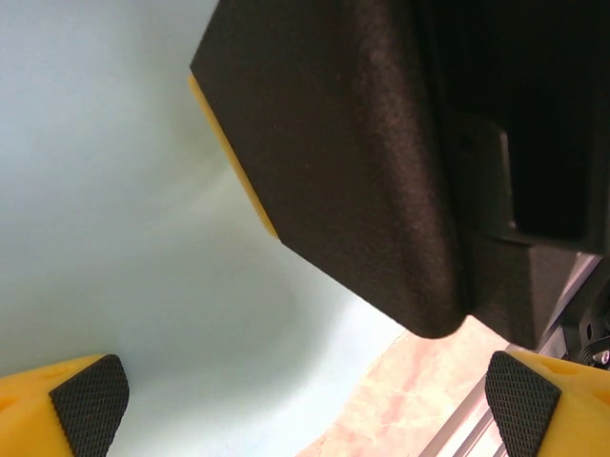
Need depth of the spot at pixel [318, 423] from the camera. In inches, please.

5.1 inches

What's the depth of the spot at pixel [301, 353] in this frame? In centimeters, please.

12.3 centimeters

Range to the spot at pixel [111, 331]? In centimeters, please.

9.2 centimeters

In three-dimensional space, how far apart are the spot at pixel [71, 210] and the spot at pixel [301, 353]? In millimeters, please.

80 millimeters

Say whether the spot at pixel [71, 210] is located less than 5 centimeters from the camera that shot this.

No

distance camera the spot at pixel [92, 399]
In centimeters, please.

8.2 centimeters

